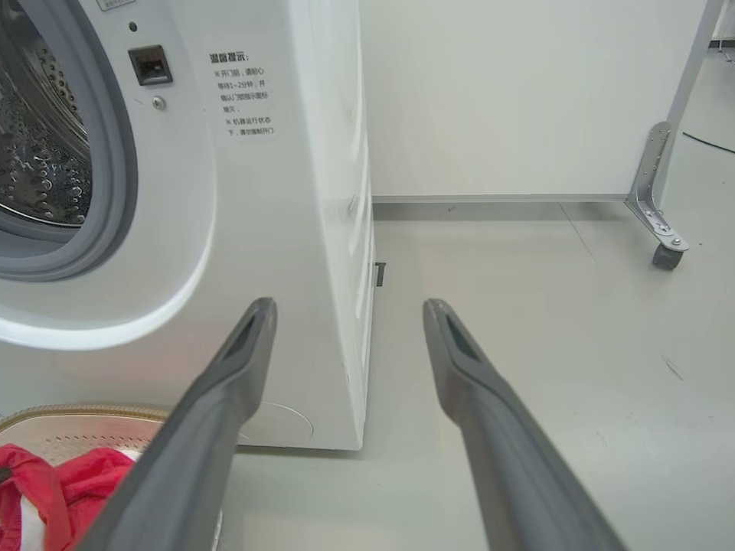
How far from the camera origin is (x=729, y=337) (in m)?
0.614

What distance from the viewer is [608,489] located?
438 mm

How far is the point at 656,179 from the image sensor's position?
0.822 meters

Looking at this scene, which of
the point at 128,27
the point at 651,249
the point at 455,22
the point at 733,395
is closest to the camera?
the point at 128,27

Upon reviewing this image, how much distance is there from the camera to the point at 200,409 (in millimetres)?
68

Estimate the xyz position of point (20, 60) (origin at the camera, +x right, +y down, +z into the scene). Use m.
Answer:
(-0.556, -0.349, 0.560)

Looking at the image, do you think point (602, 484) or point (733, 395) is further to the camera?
point (733, 395)

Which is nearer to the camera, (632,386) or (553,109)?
(632,386)

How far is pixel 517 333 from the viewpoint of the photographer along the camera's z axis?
25.34 inches

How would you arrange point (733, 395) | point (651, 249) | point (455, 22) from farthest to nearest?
point (651, 249)
point (455, 22)
point (733, 395)

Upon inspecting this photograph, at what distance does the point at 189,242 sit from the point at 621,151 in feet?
2.765

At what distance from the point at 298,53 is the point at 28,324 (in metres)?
0.390

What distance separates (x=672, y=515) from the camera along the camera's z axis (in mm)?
412

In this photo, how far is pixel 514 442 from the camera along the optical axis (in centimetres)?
6.8

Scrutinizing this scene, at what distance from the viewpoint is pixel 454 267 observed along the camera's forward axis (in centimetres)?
80.0

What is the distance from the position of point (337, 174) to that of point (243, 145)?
3.53 inches

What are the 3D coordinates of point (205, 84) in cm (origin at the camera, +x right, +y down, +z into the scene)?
(-9.1, -10.7, 21.1)

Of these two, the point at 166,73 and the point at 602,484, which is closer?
the point at 166,73

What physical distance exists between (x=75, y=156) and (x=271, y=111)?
23.24 inches

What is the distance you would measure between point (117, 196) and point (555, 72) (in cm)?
74.9

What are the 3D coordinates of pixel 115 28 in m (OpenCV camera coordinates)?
(-0.146, -0.144, 0.211)

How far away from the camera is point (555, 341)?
0.627 meters

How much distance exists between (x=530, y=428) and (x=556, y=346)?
614 millimetres
